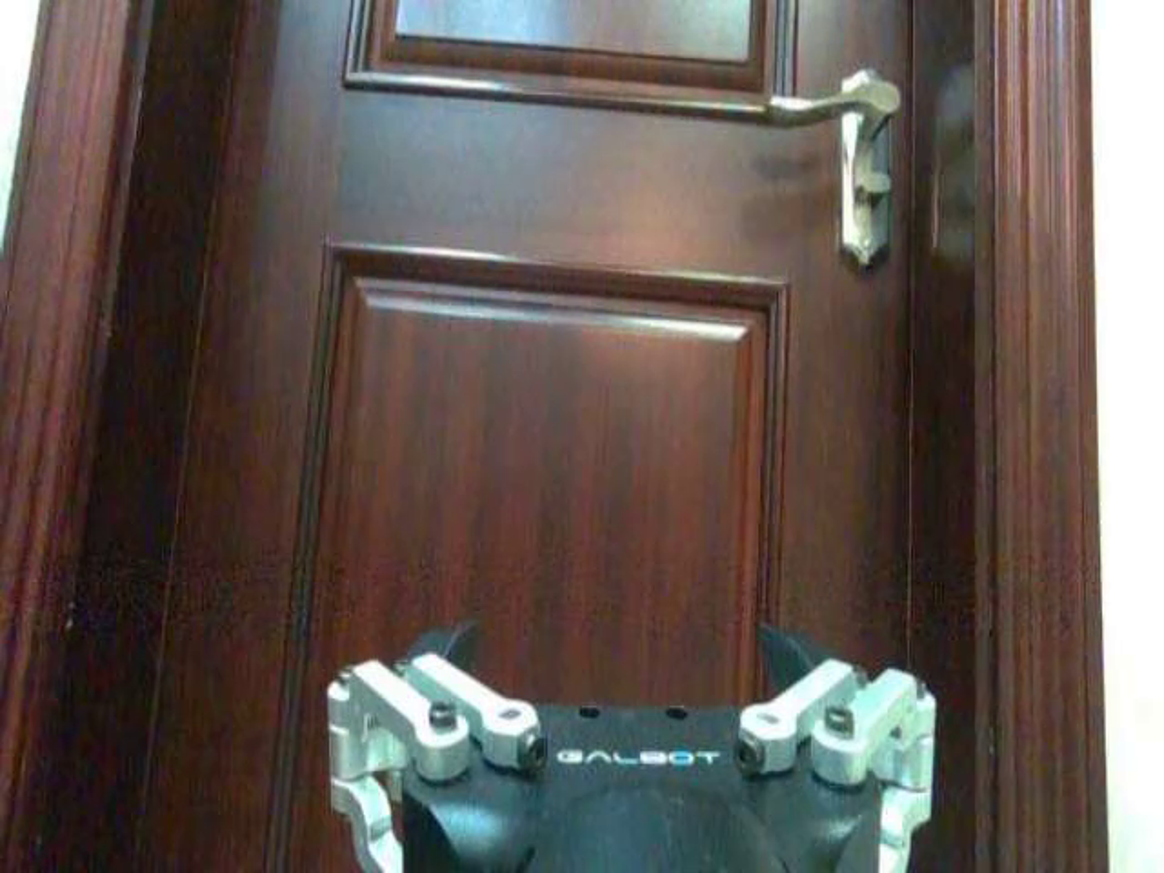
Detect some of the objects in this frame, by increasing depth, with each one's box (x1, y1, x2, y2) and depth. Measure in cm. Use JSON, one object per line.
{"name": "silver door handle", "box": [766, 71, 900, 267], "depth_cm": 52.8}
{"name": "brown wooden door", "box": [142, 0, 909, 869], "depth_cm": 56.7}

